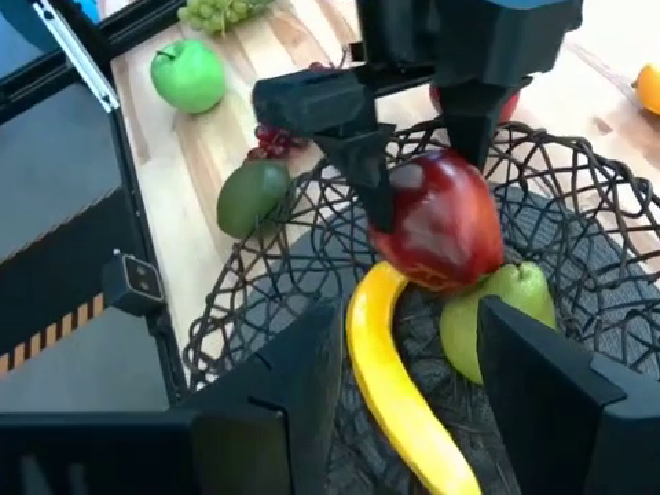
moving the gripper right: does that increase its distance from the basket near <631, 267>? Answer in JSON. Answer: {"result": false}
If the goal is to move the gripper toward the green pear near <519, 282>, is the correct sideways direction left or right? Answer in JSON. Answer: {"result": "right"}
Horizontally, is the red fruit near <442, 248> to the left or right of the gripper in the frame? Answer in JSON. Answer: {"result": "right"}
Gripper fingertips to the yellow banana near <421, 439>, straight line: more than 80 mm? Answer in JSON. Answer: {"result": true}
Image-space vertical direction needed to move the red fruit near <442, 248> onto the yellow banana near <421, 439>: up or down? Answer in JSON. Answer: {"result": "down"}
do the fingertips overshoot the basket near <631, 267> when the gripper goes 90 mm forward? Answer in JSON. Answer: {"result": false}
